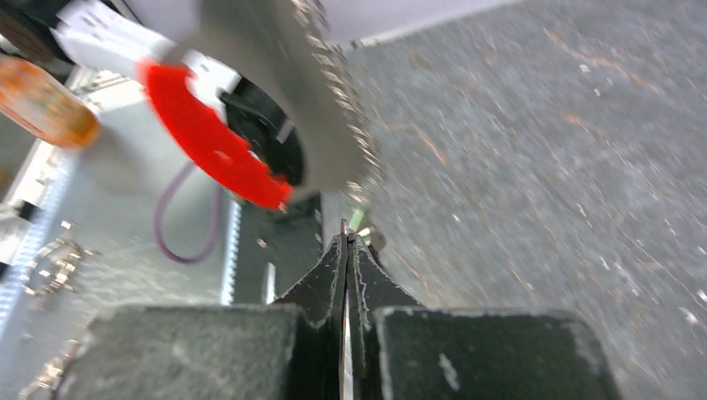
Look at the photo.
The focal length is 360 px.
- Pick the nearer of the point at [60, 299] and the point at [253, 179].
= point at [253, 179]
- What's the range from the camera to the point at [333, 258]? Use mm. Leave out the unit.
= 113
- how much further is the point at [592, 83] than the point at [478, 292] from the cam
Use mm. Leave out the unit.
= 99
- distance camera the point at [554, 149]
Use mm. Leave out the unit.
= 431
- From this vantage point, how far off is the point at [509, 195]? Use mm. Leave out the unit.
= 415
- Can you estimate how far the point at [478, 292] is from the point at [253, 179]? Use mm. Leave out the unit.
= 265
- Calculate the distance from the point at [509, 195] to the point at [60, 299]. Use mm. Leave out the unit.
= 605
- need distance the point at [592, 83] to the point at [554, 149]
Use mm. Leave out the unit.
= 121
